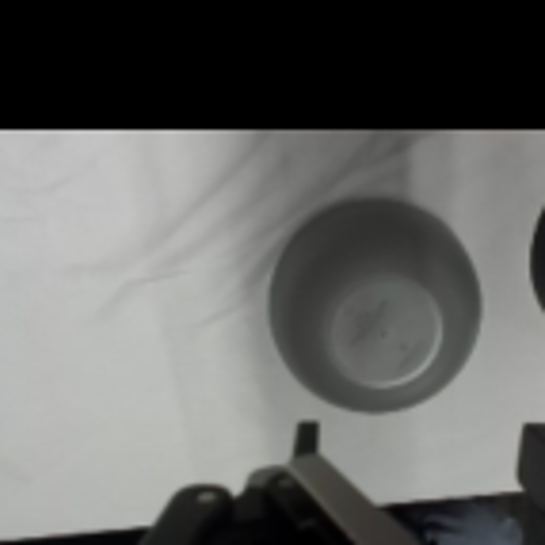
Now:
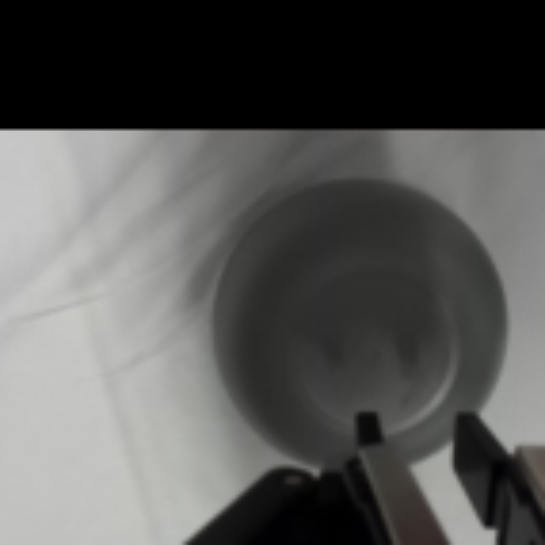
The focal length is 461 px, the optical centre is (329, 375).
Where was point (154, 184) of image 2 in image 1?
[235, 194]
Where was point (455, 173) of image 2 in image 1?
[456, 199]
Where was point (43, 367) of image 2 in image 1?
[145, 319]
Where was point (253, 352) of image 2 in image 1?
[300, 323]
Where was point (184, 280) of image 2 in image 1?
[251, 264]
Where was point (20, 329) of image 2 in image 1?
[132, 291]
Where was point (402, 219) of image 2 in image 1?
[412, 236]
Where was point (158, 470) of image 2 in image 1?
[220, 400]
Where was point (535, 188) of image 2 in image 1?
[516, 214]
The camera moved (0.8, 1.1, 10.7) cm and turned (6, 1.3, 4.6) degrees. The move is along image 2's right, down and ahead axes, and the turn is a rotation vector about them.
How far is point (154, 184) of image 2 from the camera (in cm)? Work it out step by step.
Match in image 1: (235, 194)
Lens distortion: small
Without the rotation = (235, 194) rotated by (-6, -1.3, -4.6) degrees = (215, 255)
Shift in y = 255 - 184 = 71 px
Pixels from centre = 255 - 375 = -120 px
Depth = (focal length * move down - pixels from centre * move ahead) / shift = (461 * 1.1 - (-120) * 10.7) / 71 = (507.1 - (-1284)) / 71 = 1791.1 / 71 = 25.2 cm
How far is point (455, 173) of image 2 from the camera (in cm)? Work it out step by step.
Match in image 1: (456, 199)
Lens distortion: small
Without the rotation = (456, 199) rotated by (-6, -1.3, -4.6) degrees = (429, 244)
Shift in y = 244 - 173 = 71 px
Pixels from centre = 244 - 375 = -131 px
Depth = (focal length * move down - pixels from centre * move ahead) / shift = (461 * 1.1 - (-131) * 10.7) / 71 = (507.1 - (-1401.7)) / 71 = 1908.8 / 71 = 26.9 cm
